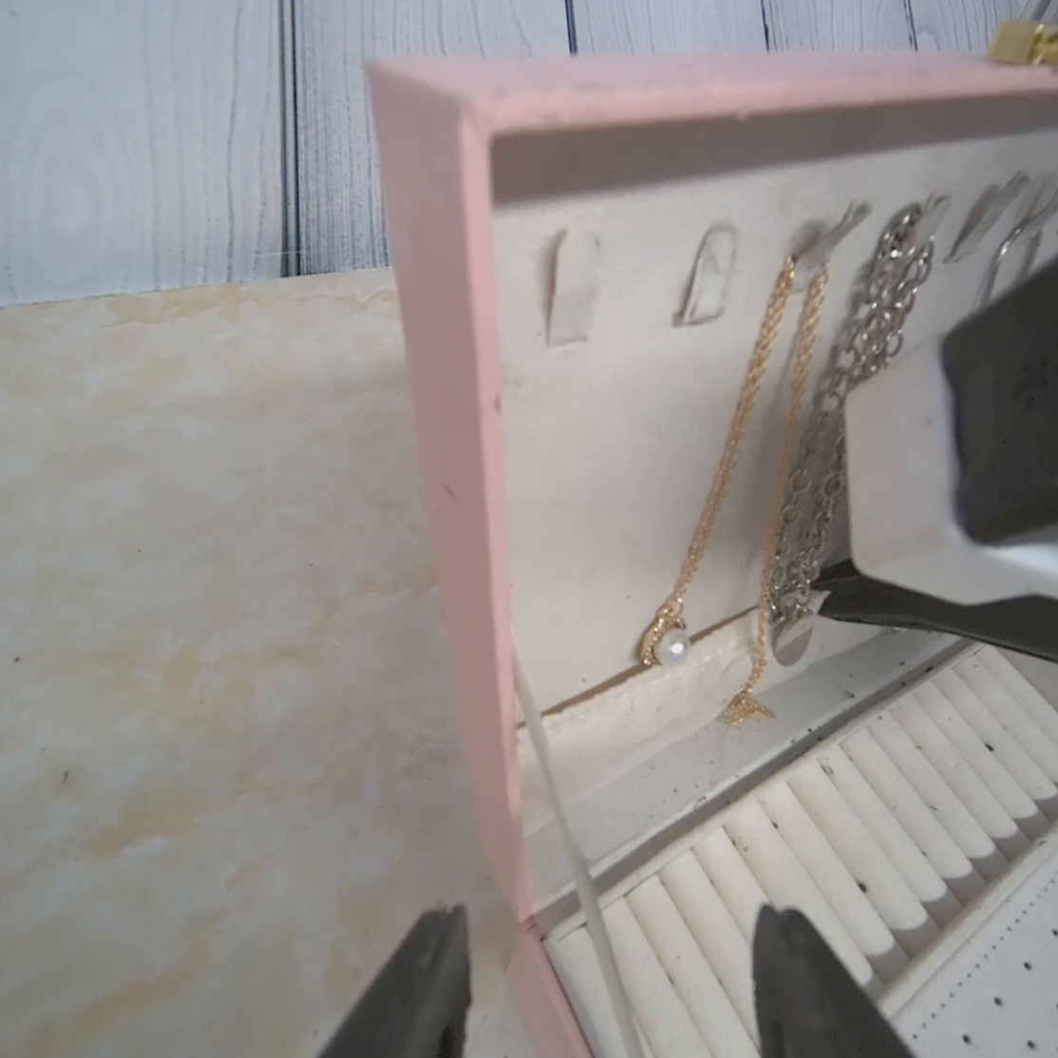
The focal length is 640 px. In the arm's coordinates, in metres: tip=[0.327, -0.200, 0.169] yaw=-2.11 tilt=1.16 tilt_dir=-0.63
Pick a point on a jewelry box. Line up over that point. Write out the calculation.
Jewelry box: at (605, 197)
Spot straight below the gripper: (497, 1030)
Error right in the picture ≈ -0.011 m (measured in the arm's xy plane; from this camera angle, the point appears right of the landing spot)
Error up in the picture ≈ 0.071 m
Picture right, in the arm's axes = (cos(yaw), sin(yaw)) = (cos(-2.11), sin(-2.11)) = (-0.513, -0.858)
Picture up, in the arm's axes = (-sin(yaw), cos(yaw)) = (0.858, -0.513)
Move = error right × picture right + error up × picture up = -0.011 × (-0.513, -0.858) + 0.071 × (0.858, -0.513) = (0.067, -0.027) m
New position = tip + move = (0.327, -0.200) + (0.067, -0.027) = (0.394, -0.227) m
Distance to move = √(0.067² + (-0.027)²) = 0.072 m
Lined up already (within 0.02 m)? 0.072 ≥ 0.02, so no
